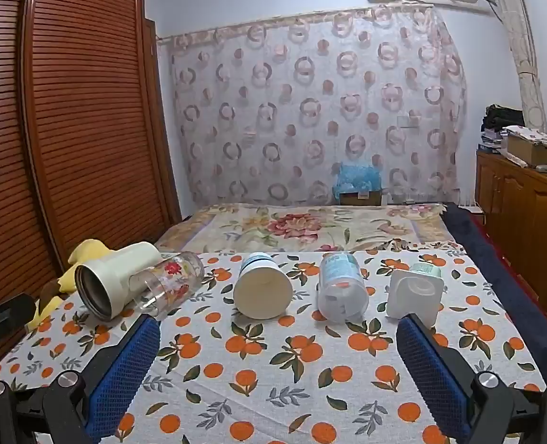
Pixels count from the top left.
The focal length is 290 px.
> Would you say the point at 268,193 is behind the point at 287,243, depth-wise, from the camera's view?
yes
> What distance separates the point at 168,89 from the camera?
approximately 7.3 feet
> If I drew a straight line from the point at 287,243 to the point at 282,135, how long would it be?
approximately 4.1 feet
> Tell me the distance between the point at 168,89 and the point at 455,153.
approximately 7.8 feet
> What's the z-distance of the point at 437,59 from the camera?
approximately 5.5 feet
